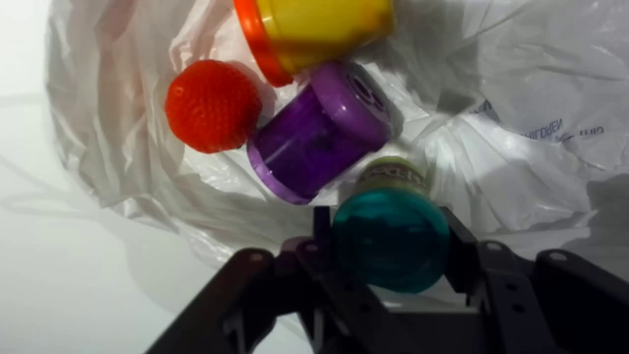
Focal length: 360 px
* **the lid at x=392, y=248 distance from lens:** 0.146 metres.
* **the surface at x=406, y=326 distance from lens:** 0.089 metres.
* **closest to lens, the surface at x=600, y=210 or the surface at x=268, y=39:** The surface at x=268, y=39.
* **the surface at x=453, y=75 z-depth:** 0.165 metres.
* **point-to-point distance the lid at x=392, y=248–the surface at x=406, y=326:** 0.057 metres.
